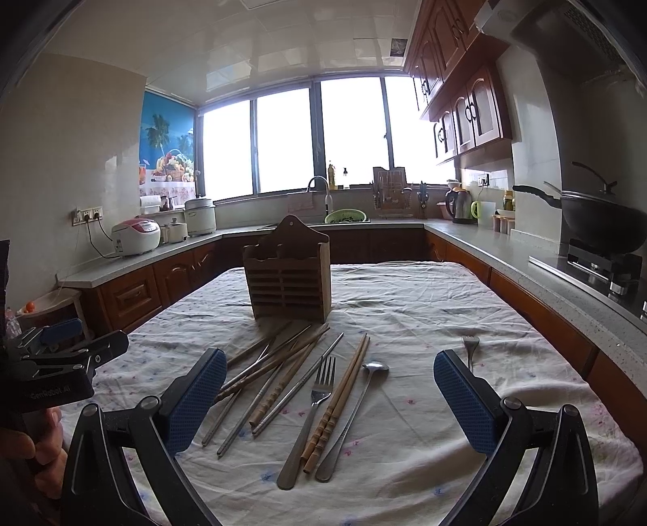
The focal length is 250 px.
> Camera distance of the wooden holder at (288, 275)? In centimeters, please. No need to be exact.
Roughly 42 centimeters from the viewpoint.
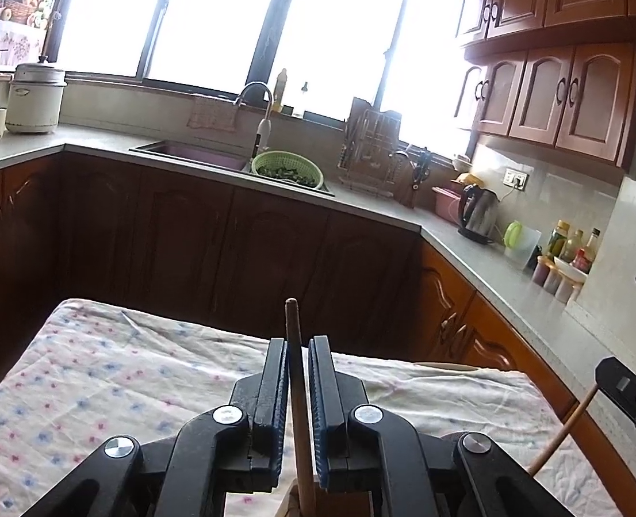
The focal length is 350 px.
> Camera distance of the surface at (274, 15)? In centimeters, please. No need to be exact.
Roughly 161 centimeters from the viewpoint.
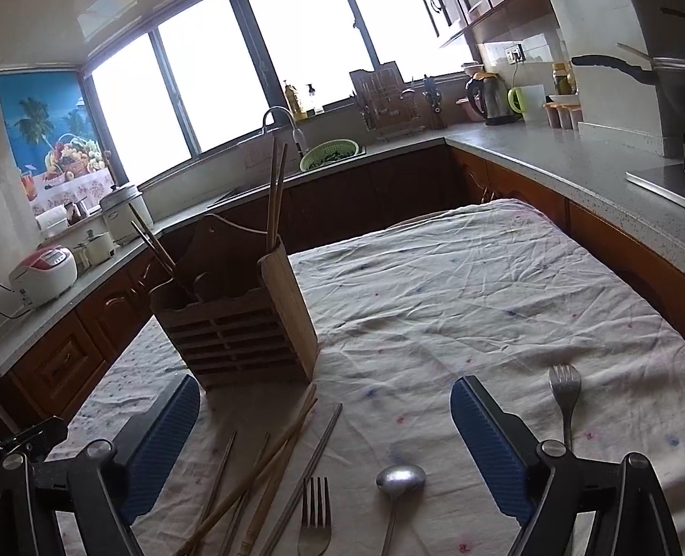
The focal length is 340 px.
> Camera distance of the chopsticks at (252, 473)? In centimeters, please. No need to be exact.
Roughly 25 centimeters from the viewpoint.
